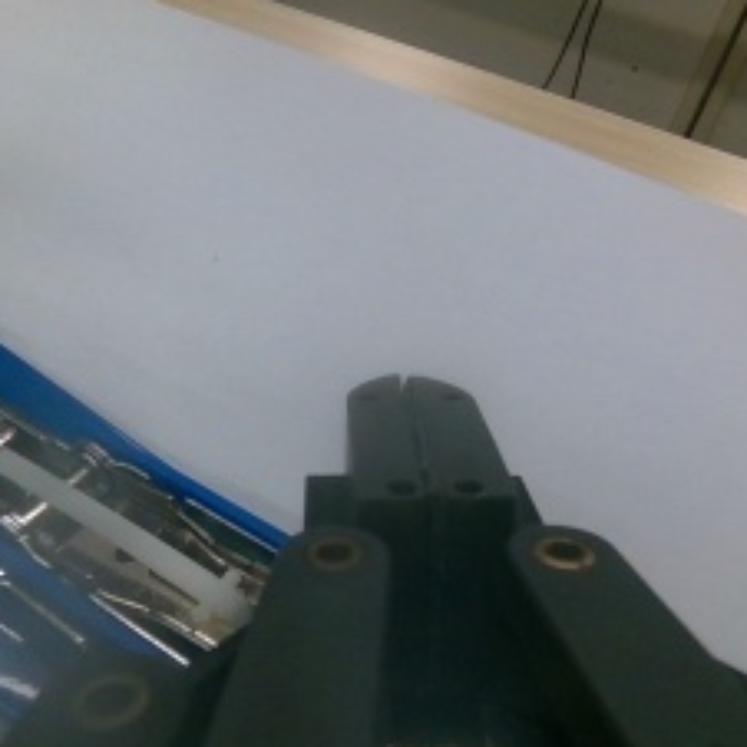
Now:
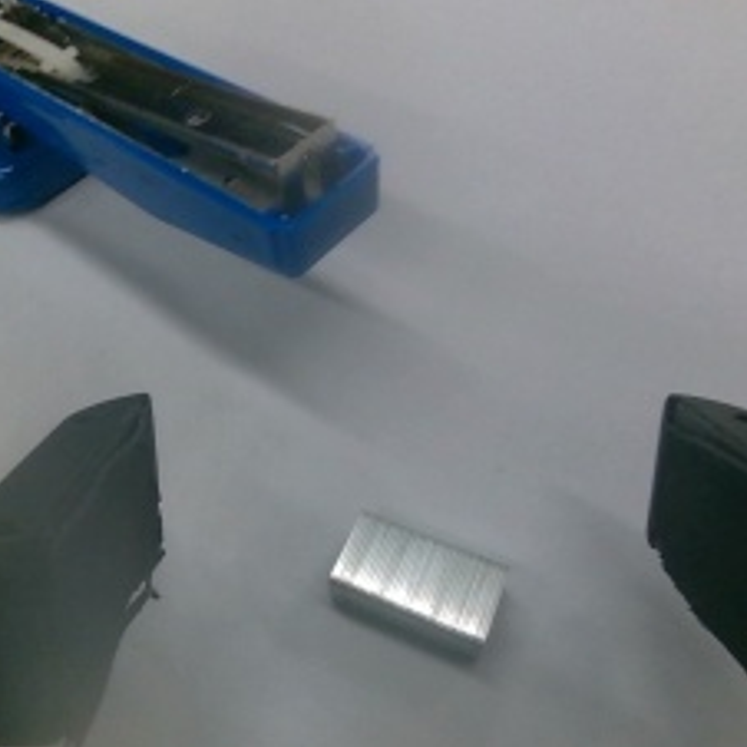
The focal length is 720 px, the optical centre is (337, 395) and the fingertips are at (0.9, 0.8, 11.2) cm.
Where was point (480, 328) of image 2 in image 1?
out of view
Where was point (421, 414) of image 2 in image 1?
out of view
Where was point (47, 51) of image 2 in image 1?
[197, 580]
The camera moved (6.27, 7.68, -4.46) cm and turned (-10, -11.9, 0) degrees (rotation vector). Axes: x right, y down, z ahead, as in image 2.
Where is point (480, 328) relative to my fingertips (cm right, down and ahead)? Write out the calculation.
In image 1: out of view, so can't triangulate
Estimated depth ≈ 13.9 cm
Right of the camera = (x − centre x) × depth / focal length = (480 − 337) × 13.9 / 720 = 2.8 cm
Down from the camera = (y − centre y) × depth / focal length = (328 − 395) × 13.9 / 720 = -1.3 cm
Offset = (right, down, depth) − fingertips = (2.8, -1.3, 13.9) − (0.9, 0.8, 11.2) = (1.9, -2.1, 2.7) cm
Would the fingertips close on that exact spot? no
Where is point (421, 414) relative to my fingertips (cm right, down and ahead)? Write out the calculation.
In image 1: out of view, so can't triangulate
Estimated depth ≈ 12.9 cm
Right of the camera = (x − centre x) × depth / focal length = (421 − 337) × 12.9 / 720 = 1.5 cm
Down from the camera = (y − centre y) × depth / focal length = (414 − 395) × 12.9 / 720 = 0.3 cm
Offset = (right, down, depth) − fingertips = (1.5, 0.3, 12.9) − (0.9, 0.8, 11.2) = (0.6, -0.5, 1.7) cm
Would the fingertips close on that exact spot? no
